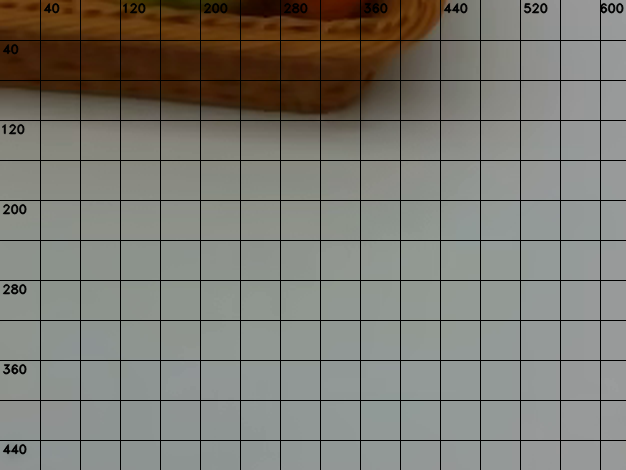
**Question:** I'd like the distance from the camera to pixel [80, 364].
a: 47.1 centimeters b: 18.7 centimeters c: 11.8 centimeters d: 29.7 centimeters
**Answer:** a

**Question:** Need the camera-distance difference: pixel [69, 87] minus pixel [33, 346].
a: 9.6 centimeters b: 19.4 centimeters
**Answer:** a

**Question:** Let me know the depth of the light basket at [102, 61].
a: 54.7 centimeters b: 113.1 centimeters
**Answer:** a

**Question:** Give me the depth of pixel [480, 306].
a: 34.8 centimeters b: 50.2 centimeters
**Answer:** b

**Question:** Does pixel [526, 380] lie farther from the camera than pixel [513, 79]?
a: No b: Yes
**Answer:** a

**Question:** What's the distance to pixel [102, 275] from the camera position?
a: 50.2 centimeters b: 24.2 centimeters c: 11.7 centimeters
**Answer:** a

